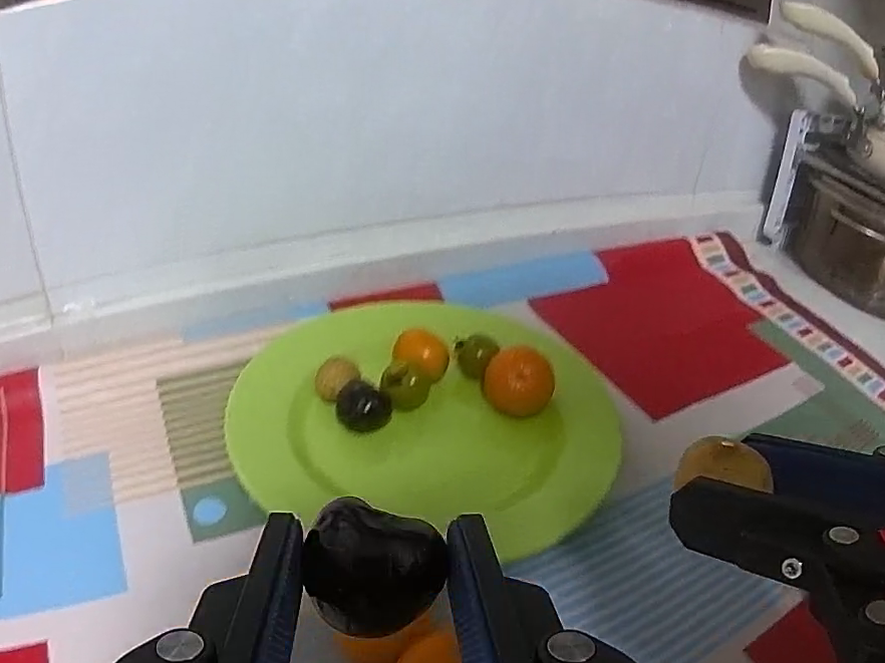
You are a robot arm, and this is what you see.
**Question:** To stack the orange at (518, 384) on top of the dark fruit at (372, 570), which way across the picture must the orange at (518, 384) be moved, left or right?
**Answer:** left

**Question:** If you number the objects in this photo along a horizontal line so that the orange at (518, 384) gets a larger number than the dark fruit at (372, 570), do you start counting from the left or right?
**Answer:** left

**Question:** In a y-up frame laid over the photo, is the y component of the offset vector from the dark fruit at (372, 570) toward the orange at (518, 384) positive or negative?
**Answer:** positive

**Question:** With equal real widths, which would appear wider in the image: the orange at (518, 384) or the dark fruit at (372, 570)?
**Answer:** the dark fruit

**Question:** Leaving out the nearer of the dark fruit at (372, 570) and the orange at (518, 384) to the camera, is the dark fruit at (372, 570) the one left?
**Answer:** no

